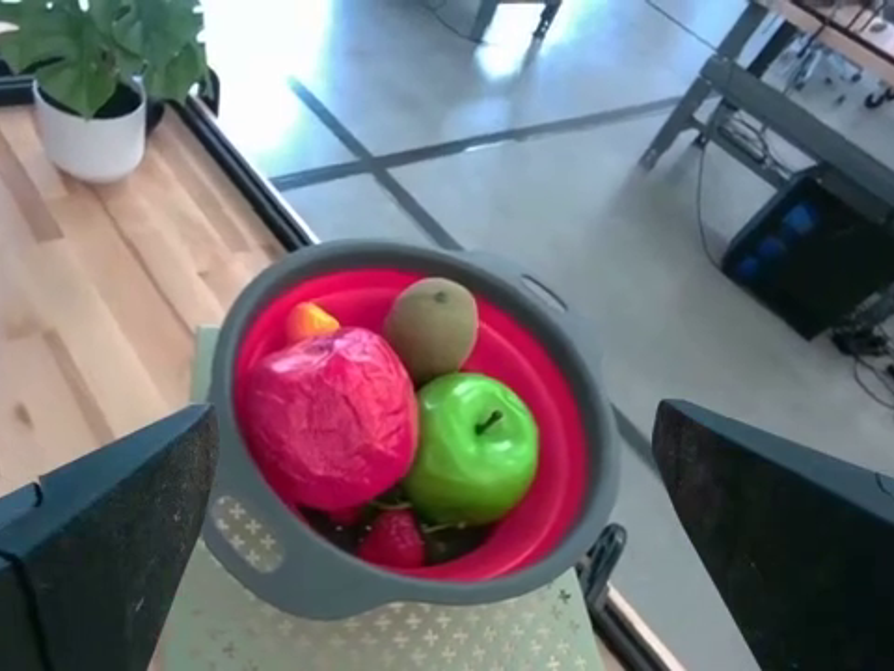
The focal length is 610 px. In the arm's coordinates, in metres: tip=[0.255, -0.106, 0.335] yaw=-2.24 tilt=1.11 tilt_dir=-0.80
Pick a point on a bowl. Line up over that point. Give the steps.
Bowl: pixel (408, 438)
Where the gripper would land: below the image
Gap right in the image ~ 0.026 m
Gap up in the image ~ 0.078 m
Image right, in the arm's axes = (cos(yaw), sin(yaw)) = (cos(-2.24), sin(-2.24)) = (-0.620, -0.784)
Image up, in the arm's axes = (-sin(yaw), cos(yaw)) = (0.784, -0.620)
Move = gap right * image right + gap up * image up = 0.026 * (-0.620, -0.784) + 0.078 * (0.784, -0.620) = (0.045, -0.069) m
Target = tip + move = (0.255, -0.106) + (0.045, -0.069) = (0.300, -0.175) m
Distance to move = sqrt(0.045**2 + (-0.069)**2) = 0.082 m
Lined up to begin with (within 0.02 m)? 0.082 >= 0.02, so no
